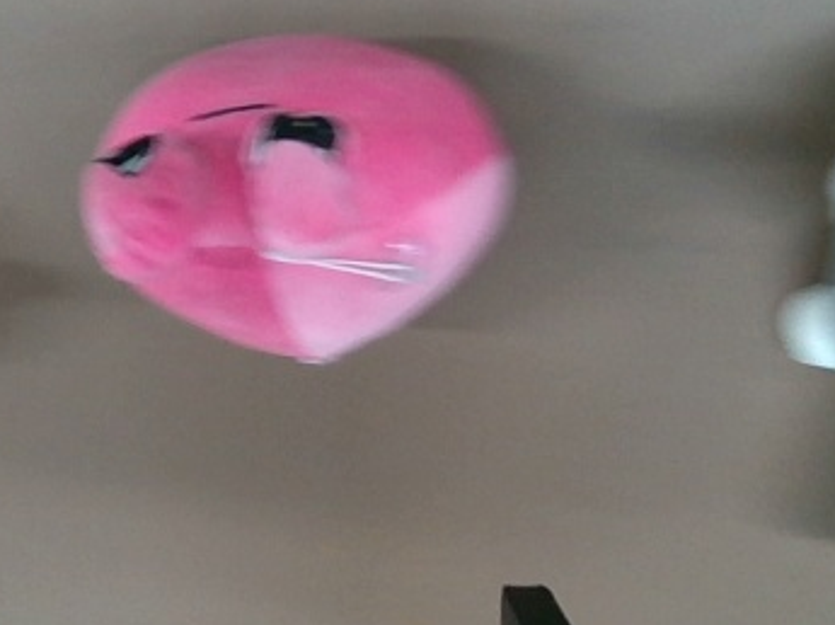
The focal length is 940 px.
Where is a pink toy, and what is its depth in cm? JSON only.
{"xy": [291, 190], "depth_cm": 31.1}
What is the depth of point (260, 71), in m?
0.379
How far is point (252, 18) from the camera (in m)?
0.496
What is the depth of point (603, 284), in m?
0.486
